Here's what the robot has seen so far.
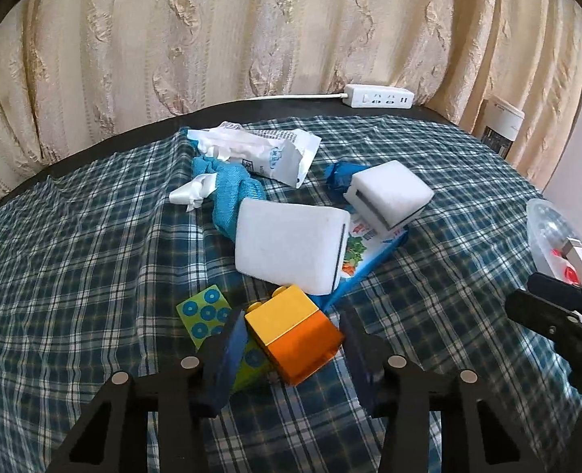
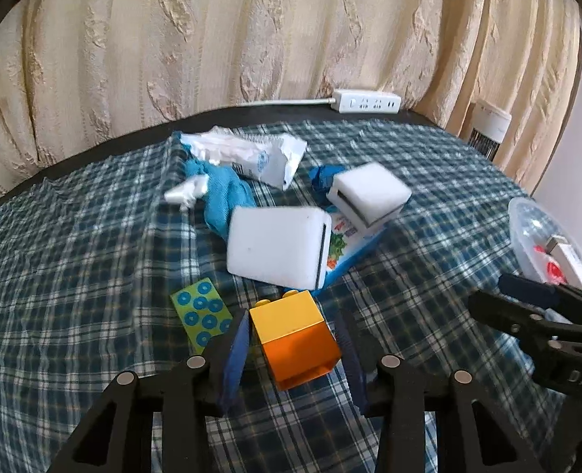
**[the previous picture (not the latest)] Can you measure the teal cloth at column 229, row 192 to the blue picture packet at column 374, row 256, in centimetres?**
The teal cloth at column 229, row 192 and the blue picture packet at column 374, row 256 are 10.0 centimeters apart.

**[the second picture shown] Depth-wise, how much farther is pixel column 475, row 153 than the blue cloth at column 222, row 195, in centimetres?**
Pixel column 475, row 153 is farther from the camera than the blue cloth at column 222, row 195 by 24.1 centimeters.

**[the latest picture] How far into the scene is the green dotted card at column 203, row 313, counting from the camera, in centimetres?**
Relative to the camera, the green dotted card at column 203, row 313 sits at a depth of 13.6 centimeters.

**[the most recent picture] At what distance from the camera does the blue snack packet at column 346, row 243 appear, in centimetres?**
The blue snack packet at column 346, row 243 lies at roughly 17.3 centimeters from the camera.

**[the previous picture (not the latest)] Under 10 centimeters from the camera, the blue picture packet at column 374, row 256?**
No

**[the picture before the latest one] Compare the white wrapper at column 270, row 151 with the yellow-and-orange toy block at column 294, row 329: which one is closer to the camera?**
Weighing the white wrapper at column 270, row 151 against the yellow-and-orange toy block at column 294, row 329 for camera distance, the nearer is the yellow-and-orange toy block.

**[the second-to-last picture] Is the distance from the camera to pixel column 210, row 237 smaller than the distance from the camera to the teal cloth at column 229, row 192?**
No

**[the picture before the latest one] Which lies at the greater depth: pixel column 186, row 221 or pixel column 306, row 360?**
Of the two, pixel column 186, row 221 and pixel column 306, row 360, the farther is pixel column 186, row 221.

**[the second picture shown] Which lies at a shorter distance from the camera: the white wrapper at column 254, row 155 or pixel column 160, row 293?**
Of the white wrapper at column 254, row 155 and pixel column 160, row 293, nearest the camera position is pixel column 160, row 293.

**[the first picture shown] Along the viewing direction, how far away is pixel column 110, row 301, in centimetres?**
The estimated depth of pixel column 110, row 301 from the camera is 14.3 centimeters.

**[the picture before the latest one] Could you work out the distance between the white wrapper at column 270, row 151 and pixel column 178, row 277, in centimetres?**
The distance separating the white wrapper at column 270, row 151 and pixel column 178, row 277 is roughly 13.5 centimeters.

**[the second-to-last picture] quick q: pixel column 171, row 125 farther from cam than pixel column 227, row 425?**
Yes

